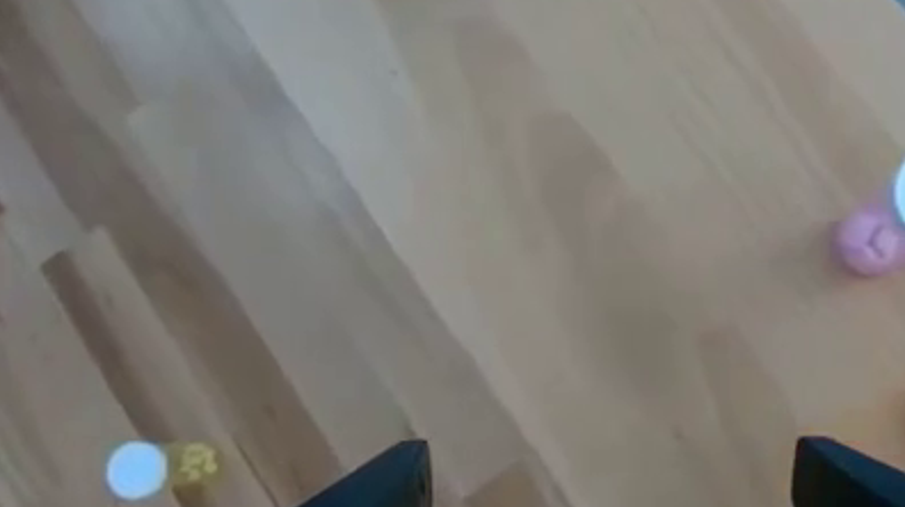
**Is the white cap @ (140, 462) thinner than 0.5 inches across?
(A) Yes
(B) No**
B

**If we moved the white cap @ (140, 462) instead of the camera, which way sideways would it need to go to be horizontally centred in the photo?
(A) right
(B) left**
A

